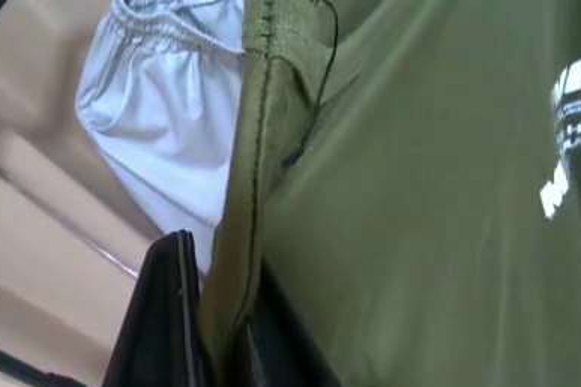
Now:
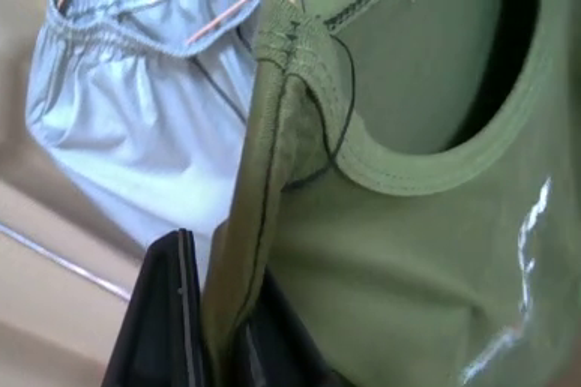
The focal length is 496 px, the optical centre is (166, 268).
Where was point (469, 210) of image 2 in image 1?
[530, 193]
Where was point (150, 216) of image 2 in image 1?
[182, 210]
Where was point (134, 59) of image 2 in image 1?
[188, 53]
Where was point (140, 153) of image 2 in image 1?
[179, 147]
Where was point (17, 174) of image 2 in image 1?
[61, 154]
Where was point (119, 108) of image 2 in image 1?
[167, 100]
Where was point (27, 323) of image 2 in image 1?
[50, 304]
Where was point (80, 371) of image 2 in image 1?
[94, 358]
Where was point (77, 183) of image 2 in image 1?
[115, 171]
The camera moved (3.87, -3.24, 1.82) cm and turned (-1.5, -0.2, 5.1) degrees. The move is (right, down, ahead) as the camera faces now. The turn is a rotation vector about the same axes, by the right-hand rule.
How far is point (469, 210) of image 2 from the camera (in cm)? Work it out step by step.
Same point in image 1: (530, 193)
Lens distortion: small
Corrected for the turn = (530, 193) rotated by (1.5, 0.2, -5.1) degrees = (526, 147)
Shift in y = 147 - 210 = -63 px
Pixels from centre = 147 - 268 = -121 px
Depth = (focal length * move down - pixels from centre * move ahead) / shift = (496 * (-3.24) - (-121) * 1.82) / (-63) = (-1607.04 - (-220.22)) / (-63) = -1386.82 / (-63) = 22.0 cm
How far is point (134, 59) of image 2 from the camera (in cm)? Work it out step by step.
Same point in image 1: (188, 53)
Lens distortion: small
Corrected for the turn = (188, 53) rotated by (1.5, 0.2, -5.1) degrees = (170, 36)
Shift in x = 170 - 134 = 36 px
Pixels from centre = 170 - 166 = 4 px
Depth = (focal length * move right - pixels from centre * move ahead) / shift = (496 * 3.87 - 4 * 1.82) / 36 = (1919.52 - 7.28) / 36 = 1912.24 / 36 = 53.1 cm
